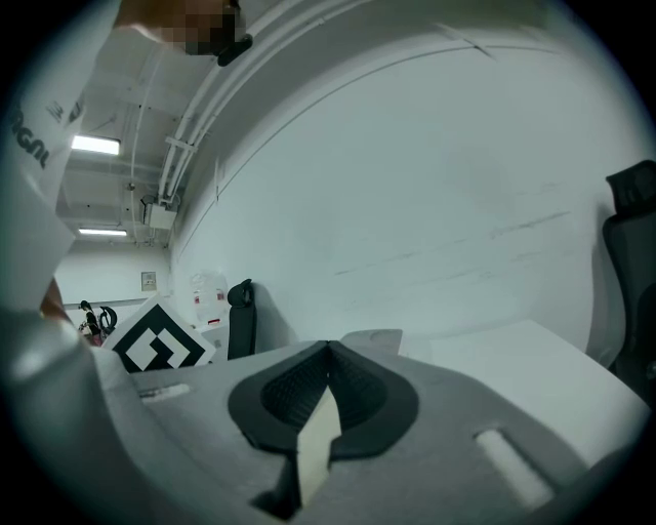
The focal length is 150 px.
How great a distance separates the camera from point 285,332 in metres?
0.832

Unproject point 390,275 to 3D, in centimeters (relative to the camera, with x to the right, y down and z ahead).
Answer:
(22.5, 4.6, 55.6)

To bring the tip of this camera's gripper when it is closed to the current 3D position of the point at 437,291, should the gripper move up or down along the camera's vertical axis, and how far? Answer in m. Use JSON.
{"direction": "down", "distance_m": 0.046}

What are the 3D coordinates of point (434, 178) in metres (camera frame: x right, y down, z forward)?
(0.383, -0.310, 0.465)

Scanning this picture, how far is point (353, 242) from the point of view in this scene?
63.2 centimetres

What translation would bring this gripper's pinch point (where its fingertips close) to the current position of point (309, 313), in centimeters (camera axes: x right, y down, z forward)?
(-9.7, 19.7, 63.8)

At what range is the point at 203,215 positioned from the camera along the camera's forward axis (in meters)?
1.603

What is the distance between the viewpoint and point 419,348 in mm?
485

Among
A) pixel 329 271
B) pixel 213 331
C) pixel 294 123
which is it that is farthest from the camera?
pixel 213 331

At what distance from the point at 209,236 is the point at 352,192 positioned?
1642mm

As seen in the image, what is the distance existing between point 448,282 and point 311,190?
28.52 inches

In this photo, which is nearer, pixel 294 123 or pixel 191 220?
pixel 294 123

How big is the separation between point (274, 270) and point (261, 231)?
10.95 inches

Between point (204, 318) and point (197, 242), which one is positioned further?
point (197, 242)

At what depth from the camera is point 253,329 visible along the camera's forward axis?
72.9 cm

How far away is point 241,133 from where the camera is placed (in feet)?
4.161

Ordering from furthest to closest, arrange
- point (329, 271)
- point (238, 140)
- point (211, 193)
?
point (211, 193), point (238, 140), point (329, 271)

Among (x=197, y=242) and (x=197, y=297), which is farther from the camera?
(x=197, y=242)

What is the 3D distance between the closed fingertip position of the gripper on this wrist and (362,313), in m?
0.542

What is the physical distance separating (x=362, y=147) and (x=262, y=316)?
1.105m

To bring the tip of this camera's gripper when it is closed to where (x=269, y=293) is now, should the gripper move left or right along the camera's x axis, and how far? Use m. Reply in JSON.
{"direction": "left", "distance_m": 0.363}

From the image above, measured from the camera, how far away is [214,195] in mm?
1412

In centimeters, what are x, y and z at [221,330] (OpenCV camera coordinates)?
(-89.0, 55.8, 106.7)

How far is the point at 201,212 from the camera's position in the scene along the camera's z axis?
65.50 inches

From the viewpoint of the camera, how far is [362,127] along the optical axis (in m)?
0.598

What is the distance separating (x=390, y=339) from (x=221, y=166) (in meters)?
2.227

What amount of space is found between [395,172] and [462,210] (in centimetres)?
29.1
